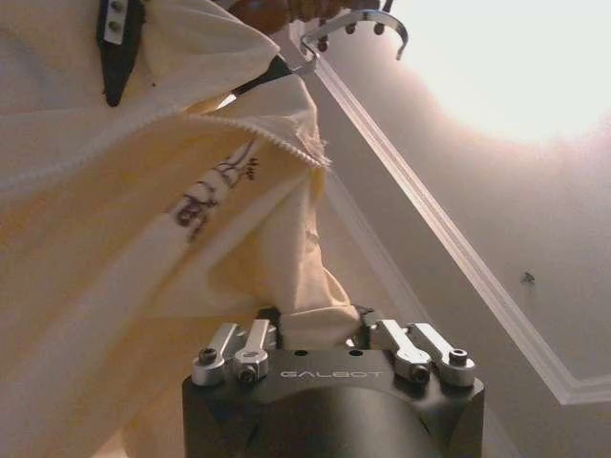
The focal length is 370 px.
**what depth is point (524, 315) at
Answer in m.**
Estimated at 1.893 metres.

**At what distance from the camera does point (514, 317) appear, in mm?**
Maybe 1900 millimetres.

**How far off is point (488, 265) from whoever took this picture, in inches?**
Close to 77.9 inches.

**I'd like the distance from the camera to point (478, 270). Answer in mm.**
It's about 1977 millimetres away.

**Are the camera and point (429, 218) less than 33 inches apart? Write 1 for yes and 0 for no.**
0

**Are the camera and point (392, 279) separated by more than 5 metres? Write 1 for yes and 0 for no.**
0

